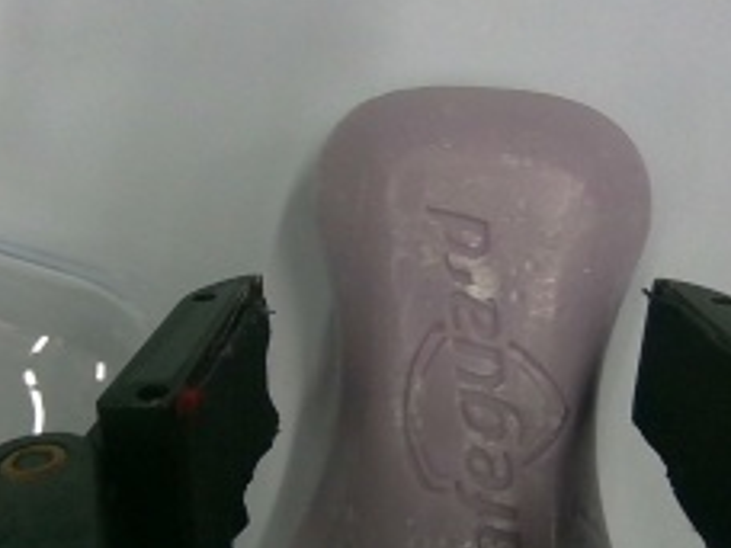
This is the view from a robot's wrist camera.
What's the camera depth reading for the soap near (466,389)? About 81 mm.
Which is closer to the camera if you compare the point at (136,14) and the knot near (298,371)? I don't see a knot.
